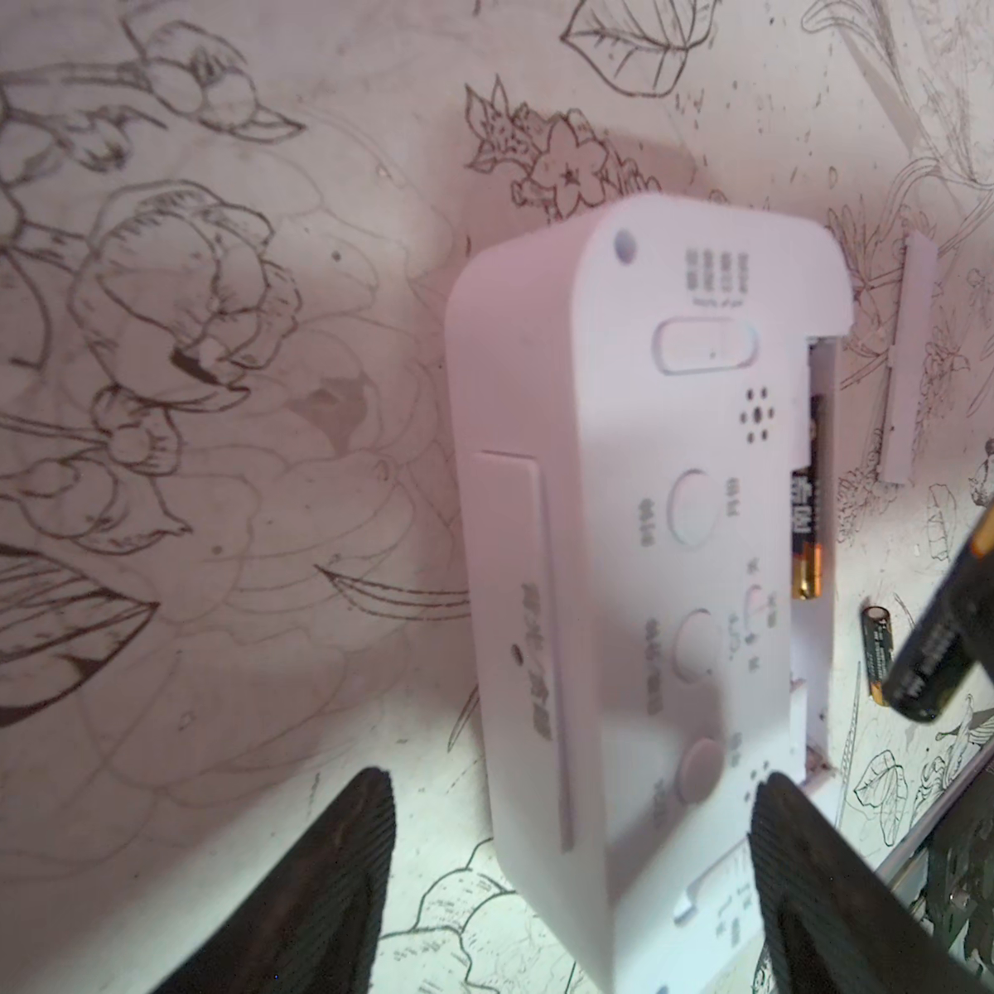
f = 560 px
Query: Specify the displacement of the fingertips to the white alarm, resolved along the gripper's left-right, up-down and forward-back axes. Answer in a sentence.
Result: To touch the white alarm, the robot must shift its gripper 0.7 centimeters right, 7.1 centimeters up and 1.9 centimeters forward.
